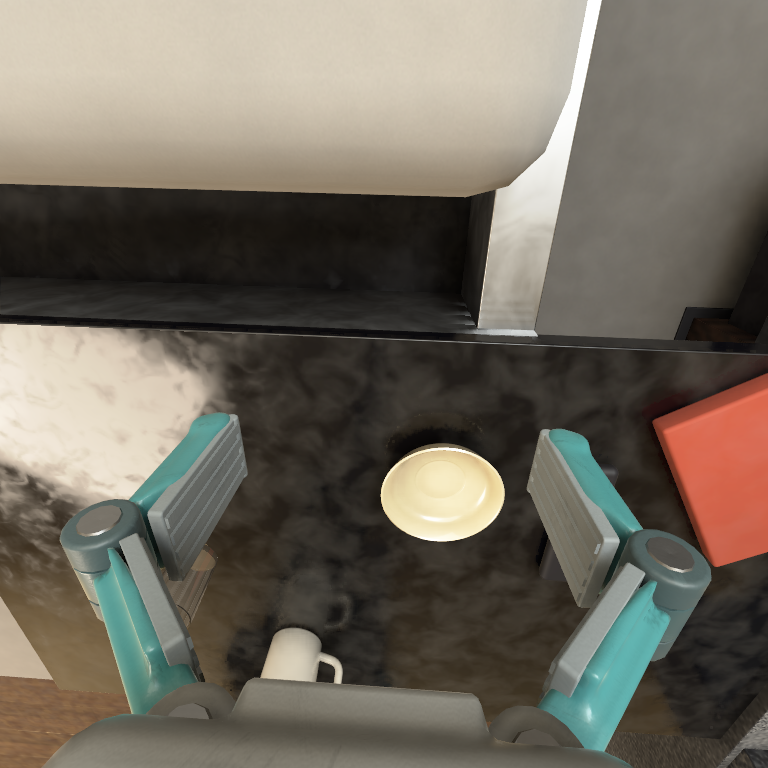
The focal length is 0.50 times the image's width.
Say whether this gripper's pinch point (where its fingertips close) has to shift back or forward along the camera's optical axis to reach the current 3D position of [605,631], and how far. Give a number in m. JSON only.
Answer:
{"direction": "back", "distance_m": 0.065}

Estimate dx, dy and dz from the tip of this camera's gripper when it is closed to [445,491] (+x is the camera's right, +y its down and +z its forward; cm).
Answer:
(6.9, 10.0, 32.3)

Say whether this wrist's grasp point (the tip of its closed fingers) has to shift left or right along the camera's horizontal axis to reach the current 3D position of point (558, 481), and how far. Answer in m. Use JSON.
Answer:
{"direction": "right", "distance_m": 0.047}

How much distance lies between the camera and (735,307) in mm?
751

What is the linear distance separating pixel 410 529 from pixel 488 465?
122 millimetres

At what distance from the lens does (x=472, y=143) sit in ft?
0.781

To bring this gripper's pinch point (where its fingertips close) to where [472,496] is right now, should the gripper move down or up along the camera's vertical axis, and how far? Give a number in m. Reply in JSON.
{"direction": "down", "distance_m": 0.105}

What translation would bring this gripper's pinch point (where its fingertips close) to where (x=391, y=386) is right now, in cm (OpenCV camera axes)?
(0.7, -2.0, 27.3)

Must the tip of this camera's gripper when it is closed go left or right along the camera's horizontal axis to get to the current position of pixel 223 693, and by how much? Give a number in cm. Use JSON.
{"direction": "left", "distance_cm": 2.5}

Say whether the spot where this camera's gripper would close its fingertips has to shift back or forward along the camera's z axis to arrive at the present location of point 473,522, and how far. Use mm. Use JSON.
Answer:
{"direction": "forward", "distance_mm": 316}

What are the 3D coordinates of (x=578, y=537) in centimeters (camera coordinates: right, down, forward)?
(4.8, 3.8, 9.8)

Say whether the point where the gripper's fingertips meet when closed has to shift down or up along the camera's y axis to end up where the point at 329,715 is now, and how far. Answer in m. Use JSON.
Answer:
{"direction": "down", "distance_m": 0.019}

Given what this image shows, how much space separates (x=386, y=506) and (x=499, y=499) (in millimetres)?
120

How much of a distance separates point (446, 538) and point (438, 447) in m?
0.126

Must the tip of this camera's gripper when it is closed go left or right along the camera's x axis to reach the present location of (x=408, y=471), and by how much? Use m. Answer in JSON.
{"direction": "right", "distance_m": 0.026}

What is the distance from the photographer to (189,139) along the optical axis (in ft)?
0.806

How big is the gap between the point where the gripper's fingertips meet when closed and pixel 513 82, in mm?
218

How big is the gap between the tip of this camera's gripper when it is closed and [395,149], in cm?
19.9

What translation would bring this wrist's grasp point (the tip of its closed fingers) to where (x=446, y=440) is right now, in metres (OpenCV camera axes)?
(0.067, 0.039, 0.299)

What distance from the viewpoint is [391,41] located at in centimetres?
21.2
